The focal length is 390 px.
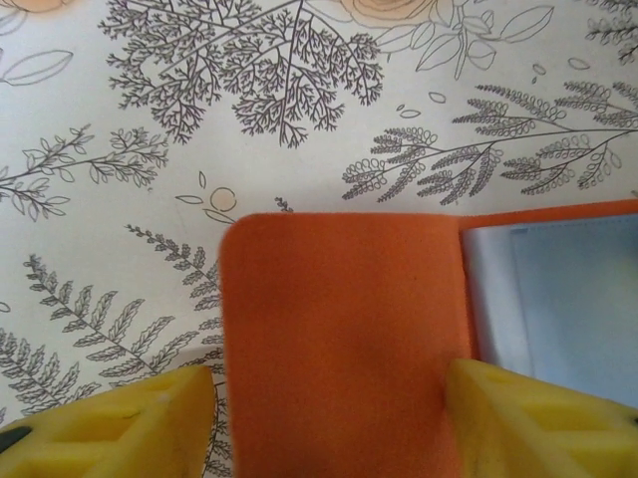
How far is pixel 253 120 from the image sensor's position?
0.380ft

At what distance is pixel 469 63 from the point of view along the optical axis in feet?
0.397

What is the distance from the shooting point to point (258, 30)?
0.119 metres

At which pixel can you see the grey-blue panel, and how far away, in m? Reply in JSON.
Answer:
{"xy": [568, 299], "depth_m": 0.106}

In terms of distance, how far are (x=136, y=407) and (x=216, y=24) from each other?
0.108 meters

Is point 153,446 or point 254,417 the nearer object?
point 153,446

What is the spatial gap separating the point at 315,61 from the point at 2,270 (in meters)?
0.109

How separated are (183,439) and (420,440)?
0.179 ft

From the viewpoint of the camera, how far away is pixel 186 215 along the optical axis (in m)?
0.112

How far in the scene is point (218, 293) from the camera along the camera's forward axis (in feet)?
0.362

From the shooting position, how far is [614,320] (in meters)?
0.106

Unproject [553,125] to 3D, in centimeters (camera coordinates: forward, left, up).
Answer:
(12.0, -7.2, 3.6)

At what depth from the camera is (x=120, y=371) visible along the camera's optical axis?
0.352ft

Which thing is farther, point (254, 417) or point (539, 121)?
point (539, 121)

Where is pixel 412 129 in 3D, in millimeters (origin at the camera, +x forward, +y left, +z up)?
(118, -27, 33)

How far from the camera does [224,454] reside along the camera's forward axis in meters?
0.106

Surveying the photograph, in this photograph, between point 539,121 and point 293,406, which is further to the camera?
point 539,121

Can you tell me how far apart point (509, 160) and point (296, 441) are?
0.330ft
